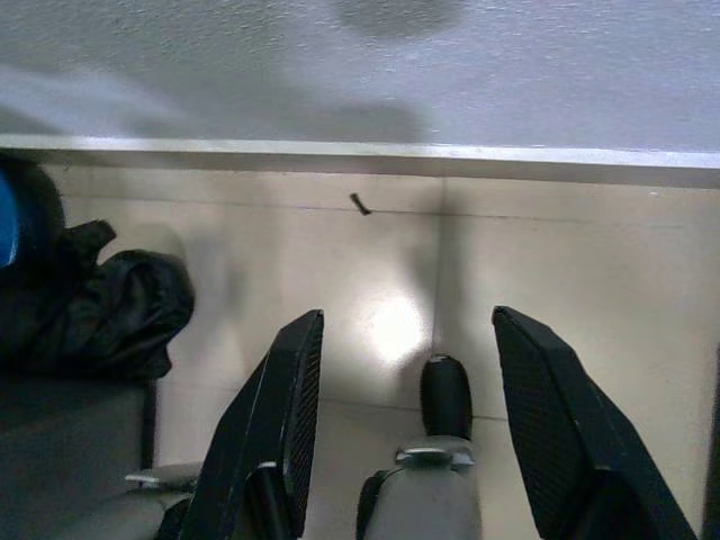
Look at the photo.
Distance, the garment at column 96, row 314 to the small dark scrap at column 358, row 204? (Unit: meters) 0.42 meters
Give the depth of the small dark scrap at column 358, row 204 relative to the camera. (Unit: meters) 0.69 meters
Let me check the distance from the point at column 411, row 136 to the point at column 440, row 318. (Unit: meters) 0.27 meters
